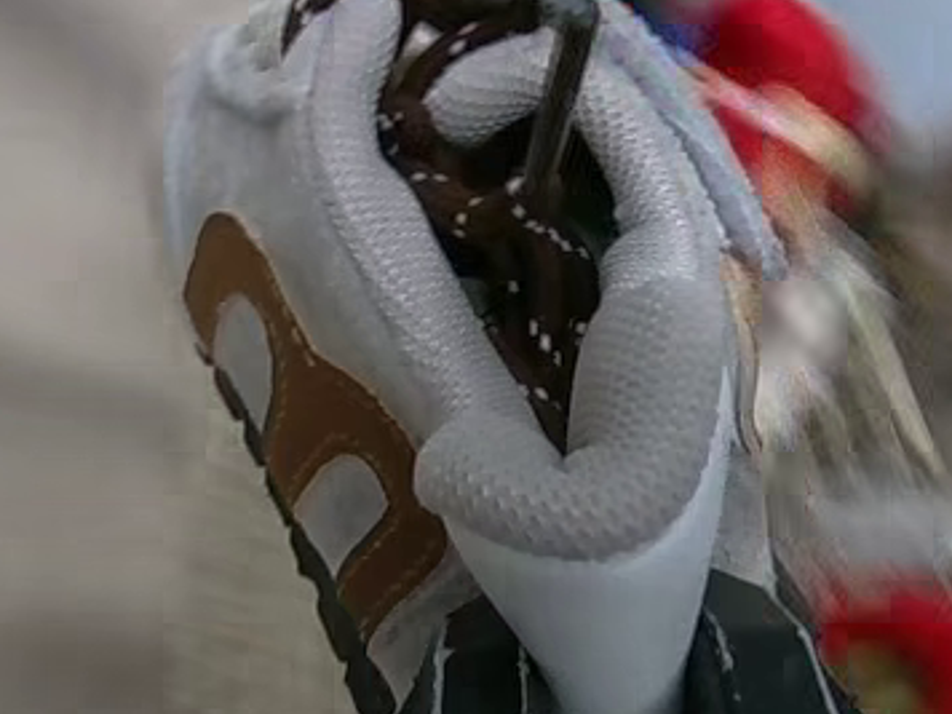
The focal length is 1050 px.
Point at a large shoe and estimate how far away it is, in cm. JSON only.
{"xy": [461, 426], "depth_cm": 7.6}
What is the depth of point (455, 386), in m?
0.081
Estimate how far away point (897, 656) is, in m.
0.204
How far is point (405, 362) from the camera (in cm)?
8.3
